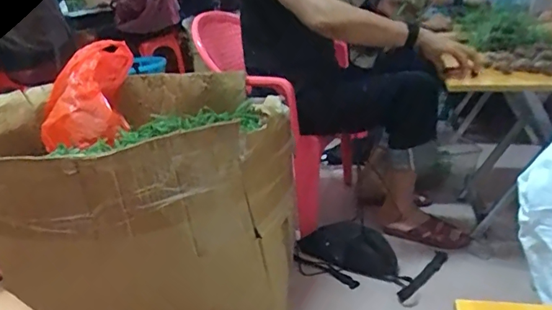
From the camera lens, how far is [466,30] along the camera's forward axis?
1.58 m

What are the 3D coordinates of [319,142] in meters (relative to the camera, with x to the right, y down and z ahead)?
(0.122, -0.036, 1.332)

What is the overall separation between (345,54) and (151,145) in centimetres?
119.8

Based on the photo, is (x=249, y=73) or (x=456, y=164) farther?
(x=456, y=164)

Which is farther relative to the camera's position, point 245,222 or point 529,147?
point 529,147

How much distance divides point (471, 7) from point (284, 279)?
1.13 meters

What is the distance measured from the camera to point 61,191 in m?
0.77

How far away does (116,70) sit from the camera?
1430 mm

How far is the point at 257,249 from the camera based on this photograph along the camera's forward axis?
3.094 ft

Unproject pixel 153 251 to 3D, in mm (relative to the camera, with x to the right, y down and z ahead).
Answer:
(-223, 176, 860)

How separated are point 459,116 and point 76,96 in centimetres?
175.8

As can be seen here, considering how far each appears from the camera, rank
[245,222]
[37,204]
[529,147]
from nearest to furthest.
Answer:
[37,204] → [245,222] → [529,147]

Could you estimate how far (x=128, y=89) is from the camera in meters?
1.46

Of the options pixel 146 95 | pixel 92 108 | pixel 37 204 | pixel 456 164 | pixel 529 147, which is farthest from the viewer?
pixel 529 147

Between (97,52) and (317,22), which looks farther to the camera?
(97,52)

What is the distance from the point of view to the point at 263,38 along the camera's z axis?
1309 mm

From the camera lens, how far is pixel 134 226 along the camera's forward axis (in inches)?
32.88

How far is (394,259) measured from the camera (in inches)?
49.77

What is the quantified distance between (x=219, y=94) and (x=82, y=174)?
1.953 ft

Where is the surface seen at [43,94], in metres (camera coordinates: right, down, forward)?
(-0.663, -0.172, 1.344)

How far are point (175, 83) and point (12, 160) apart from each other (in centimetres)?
69.3

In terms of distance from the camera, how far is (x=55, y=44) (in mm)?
1885

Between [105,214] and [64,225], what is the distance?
3.17 inches
